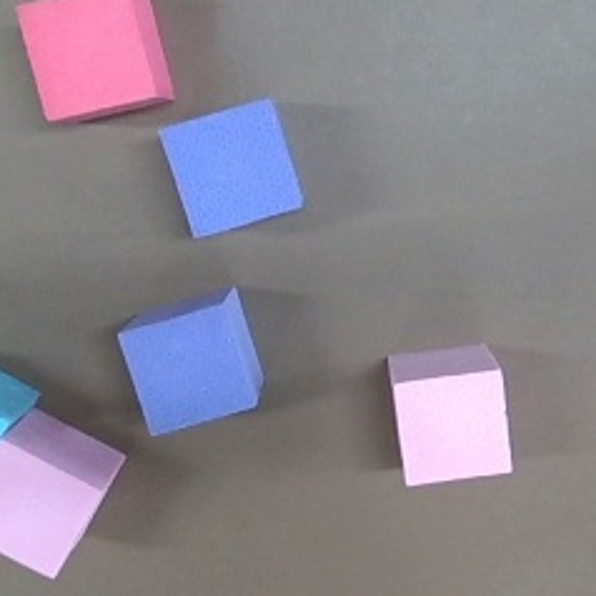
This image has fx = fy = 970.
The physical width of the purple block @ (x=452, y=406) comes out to 2.3 inches.
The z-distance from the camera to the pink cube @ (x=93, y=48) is 19.5 inches.
